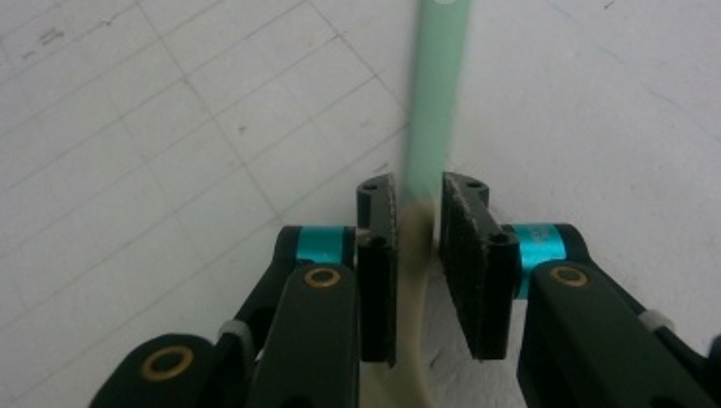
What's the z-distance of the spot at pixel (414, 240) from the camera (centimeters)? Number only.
9.4
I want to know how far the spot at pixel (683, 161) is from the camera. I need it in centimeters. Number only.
10.7
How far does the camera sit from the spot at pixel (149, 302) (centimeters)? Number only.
11.4
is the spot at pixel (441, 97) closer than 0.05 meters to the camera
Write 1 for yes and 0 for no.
0
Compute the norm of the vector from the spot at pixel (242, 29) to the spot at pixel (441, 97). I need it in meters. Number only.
0.070
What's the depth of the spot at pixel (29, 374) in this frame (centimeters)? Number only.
11.3
